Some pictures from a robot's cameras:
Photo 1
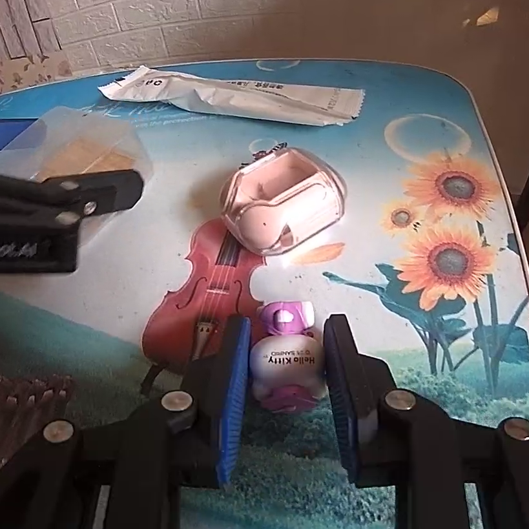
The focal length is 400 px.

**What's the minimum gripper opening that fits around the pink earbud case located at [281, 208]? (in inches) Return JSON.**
{"result_in": 1.8}

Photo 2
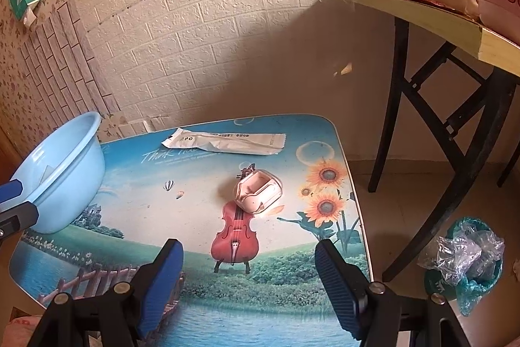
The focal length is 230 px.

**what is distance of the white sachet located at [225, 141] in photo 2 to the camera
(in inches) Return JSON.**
{"result_in": 12.1}

